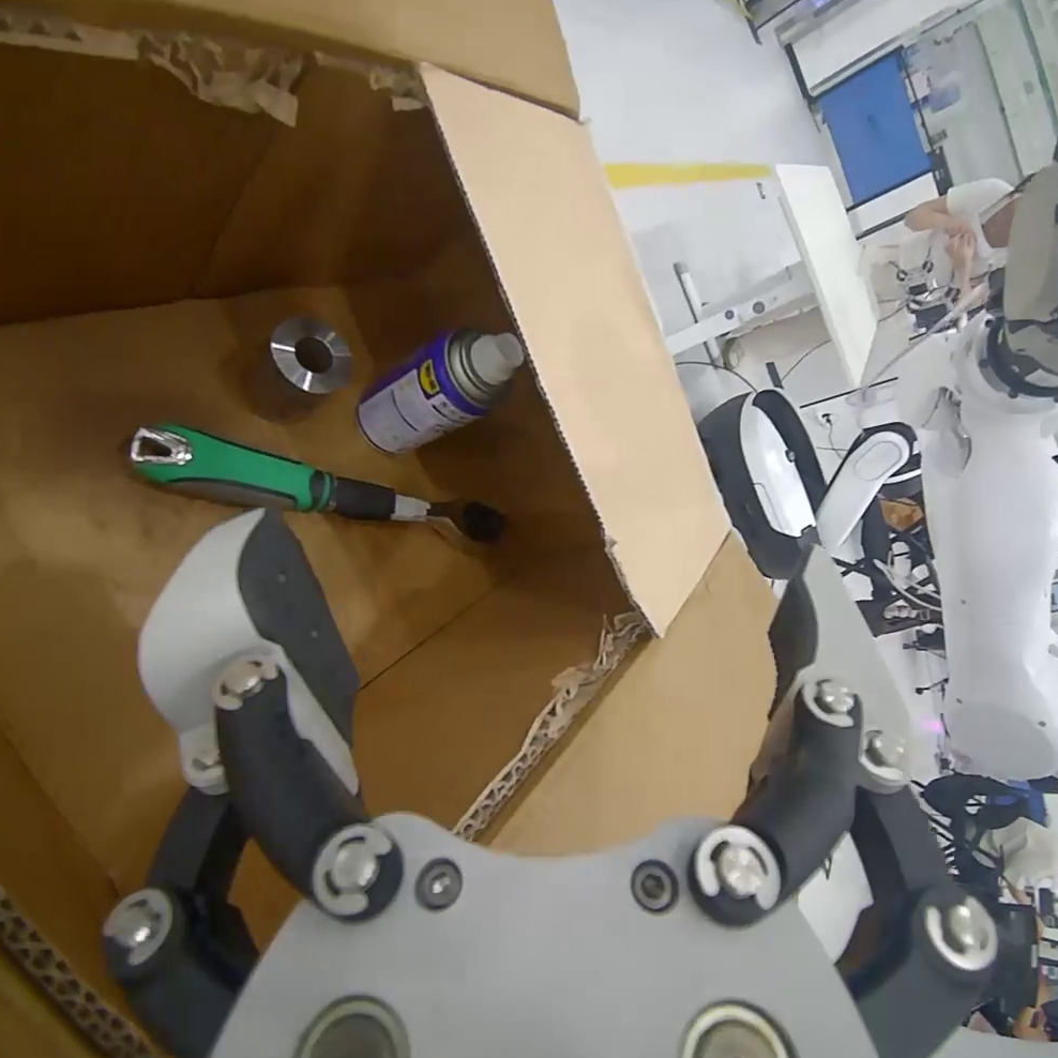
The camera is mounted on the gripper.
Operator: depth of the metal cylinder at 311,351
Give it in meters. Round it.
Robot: Approximately 0.24 meters
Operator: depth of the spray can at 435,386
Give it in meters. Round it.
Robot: Approximately 0.25 meters
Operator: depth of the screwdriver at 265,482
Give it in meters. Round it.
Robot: Approximately 0.24 meters
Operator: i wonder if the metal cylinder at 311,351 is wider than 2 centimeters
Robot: Yes
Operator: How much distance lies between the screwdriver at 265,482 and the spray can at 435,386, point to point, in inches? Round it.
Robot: Approximately 4 inches
